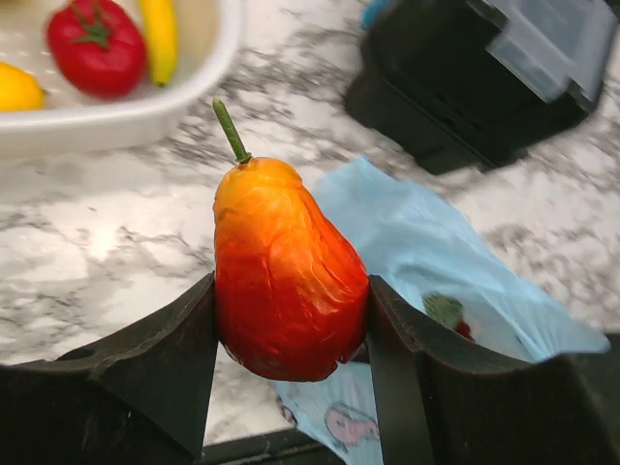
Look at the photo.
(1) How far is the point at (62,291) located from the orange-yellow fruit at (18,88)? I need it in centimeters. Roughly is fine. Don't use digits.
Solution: seventeen centimetres
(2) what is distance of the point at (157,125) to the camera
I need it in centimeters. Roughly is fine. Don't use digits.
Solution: thirty-four centimetres
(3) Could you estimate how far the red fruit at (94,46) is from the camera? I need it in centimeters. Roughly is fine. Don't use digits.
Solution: thirty-one centimetres
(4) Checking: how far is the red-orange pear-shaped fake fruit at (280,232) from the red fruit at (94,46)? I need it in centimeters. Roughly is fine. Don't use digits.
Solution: thirty-one centimetres
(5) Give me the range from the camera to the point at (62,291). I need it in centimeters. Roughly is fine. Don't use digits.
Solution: thirty-four centimetres
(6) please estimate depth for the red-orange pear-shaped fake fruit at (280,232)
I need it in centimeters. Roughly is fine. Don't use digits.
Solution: twelve centimetres
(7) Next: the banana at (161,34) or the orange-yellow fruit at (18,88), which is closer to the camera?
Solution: the orange-yellow fruit
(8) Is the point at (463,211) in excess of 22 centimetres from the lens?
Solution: yes
